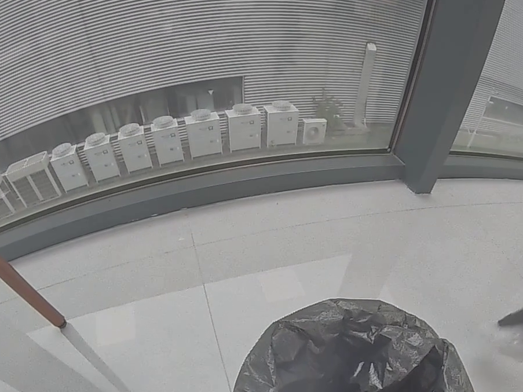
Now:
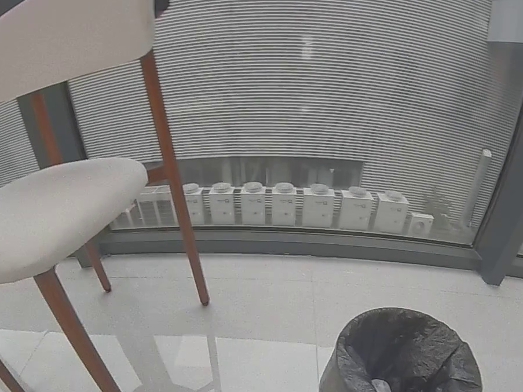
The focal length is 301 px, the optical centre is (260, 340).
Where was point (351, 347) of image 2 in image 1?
out of view
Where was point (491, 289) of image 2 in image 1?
[422, 200]
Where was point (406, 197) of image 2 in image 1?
[294, 104]
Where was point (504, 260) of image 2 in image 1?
[433, 165]
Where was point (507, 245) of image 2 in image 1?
[434, 149]
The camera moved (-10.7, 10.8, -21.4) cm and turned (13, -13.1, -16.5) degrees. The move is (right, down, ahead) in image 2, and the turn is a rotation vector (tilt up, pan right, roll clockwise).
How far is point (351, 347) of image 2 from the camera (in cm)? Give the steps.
Same point in image 1: out of view, so can't triangulate
Depth by eye ≈ 44.3 cm
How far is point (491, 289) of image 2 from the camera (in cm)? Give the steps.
Same point in image 1: (422, 200)
Lens distortion: too large to triangulate
Depth by eye ≈ 88.8 cm
